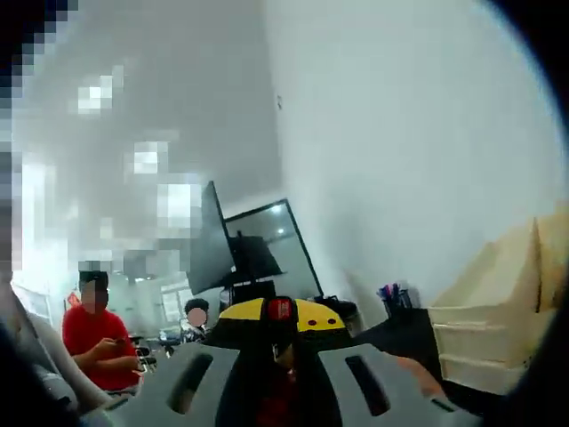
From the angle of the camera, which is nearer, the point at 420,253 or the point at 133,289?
the point at 420,253

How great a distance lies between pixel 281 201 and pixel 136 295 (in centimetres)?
307.8

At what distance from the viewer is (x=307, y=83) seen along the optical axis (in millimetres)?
749

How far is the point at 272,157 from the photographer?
6.900 ft

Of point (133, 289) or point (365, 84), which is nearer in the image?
point (365, 84)

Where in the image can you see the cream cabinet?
(499,307)

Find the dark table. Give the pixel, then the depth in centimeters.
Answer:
(391, 334), 39.7 centimeters

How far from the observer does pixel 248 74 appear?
115.9 cm

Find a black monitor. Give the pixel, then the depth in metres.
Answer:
(218, 249), 0.663 metres

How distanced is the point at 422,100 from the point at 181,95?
4.979ft

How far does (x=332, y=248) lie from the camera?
133.2 cm

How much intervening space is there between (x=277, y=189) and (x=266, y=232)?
2.160 ft

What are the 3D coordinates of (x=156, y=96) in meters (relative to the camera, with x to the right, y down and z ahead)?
(-0.965, -0.888, 0.983)

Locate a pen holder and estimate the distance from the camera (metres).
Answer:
[391, 301], 0.486 metres

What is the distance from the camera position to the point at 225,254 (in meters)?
0.625

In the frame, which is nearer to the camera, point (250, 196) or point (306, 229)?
point (306, 229)

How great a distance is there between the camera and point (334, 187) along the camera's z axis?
94.6 cm

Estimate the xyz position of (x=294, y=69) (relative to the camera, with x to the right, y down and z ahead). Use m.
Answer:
(0.064, -0.776, 0.803)

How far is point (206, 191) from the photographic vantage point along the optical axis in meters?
0.728

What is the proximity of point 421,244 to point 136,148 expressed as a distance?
204.4cm

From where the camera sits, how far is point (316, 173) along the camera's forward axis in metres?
1.153
